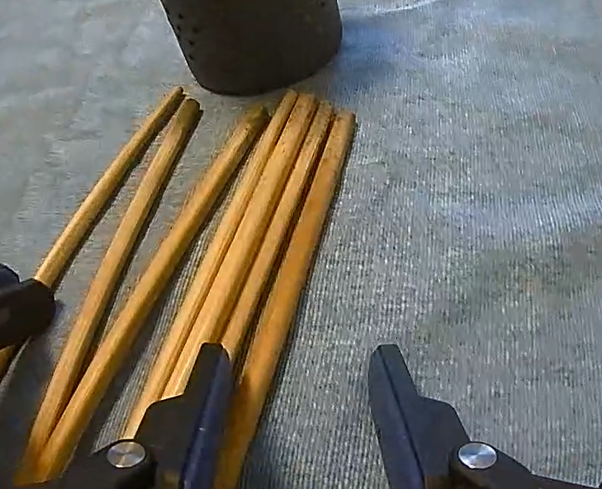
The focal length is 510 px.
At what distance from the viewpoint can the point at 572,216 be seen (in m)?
0.143

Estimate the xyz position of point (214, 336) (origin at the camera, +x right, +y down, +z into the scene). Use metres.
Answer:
(-0.024, 0.026, 0.139)

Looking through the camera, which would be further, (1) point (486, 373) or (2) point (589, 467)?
(1) point (486, 373)

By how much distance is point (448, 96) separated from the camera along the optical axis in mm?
185

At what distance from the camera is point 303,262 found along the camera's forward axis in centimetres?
15.2

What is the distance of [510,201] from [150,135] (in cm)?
14.7

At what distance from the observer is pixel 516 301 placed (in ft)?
0.433

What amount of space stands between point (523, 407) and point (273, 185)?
0.105 m

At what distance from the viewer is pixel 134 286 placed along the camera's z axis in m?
0.165

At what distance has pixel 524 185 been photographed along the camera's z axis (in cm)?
15.4

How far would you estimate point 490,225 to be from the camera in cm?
14.8

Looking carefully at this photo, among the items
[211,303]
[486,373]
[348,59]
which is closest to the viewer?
[486,373]

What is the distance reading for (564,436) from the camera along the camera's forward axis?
107 millimetres

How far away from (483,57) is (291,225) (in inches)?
4.46

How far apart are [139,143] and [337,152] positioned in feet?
0.284

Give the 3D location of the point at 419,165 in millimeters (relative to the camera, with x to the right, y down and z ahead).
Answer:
(40, -27, 169)

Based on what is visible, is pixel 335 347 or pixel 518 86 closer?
pixel 335 347

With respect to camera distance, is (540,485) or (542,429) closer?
(540,485)

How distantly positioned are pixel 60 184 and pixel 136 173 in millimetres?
41

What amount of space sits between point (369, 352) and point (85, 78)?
0.736 ft

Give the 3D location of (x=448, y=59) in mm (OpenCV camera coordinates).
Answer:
(63, -78, 199)

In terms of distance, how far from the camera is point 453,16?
0.217m

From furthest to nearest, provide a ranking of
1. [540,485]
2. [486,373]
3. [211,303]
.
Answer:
[211,303] > [486,373] > [540,485]
